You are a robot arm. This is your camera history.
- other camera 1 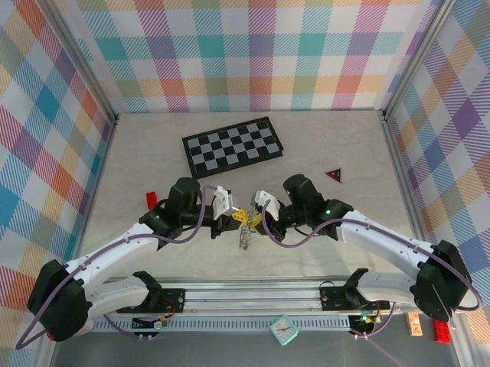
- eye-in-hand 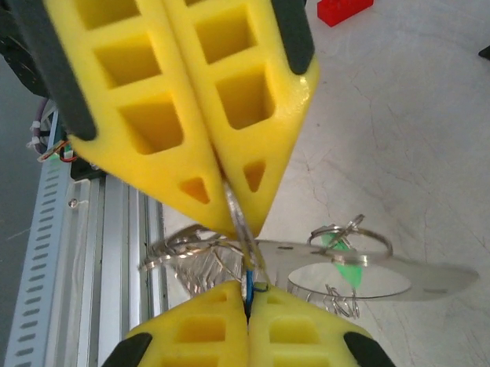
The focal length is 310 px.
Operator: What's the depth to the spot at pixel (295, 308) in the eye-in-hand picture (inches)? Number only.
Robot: 2.9
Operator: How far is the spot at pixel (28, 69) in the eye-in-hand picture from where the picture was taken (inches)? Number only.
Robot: 11.1
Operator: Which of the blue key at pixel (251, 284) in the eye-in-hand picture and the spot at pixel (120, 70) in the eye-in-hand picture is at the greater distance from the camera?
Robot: blue key at pixel (251, 284) in the eye-in-hand picture
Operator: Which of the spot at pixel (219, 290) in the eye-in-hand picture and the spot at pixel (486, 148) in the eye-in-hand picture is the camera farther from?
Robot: spot at pixel (486, 148) in the eye-in-hand picture
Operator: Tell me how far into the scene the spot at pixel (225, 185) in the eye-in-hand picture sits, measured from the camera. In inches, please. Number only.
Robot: 2.5
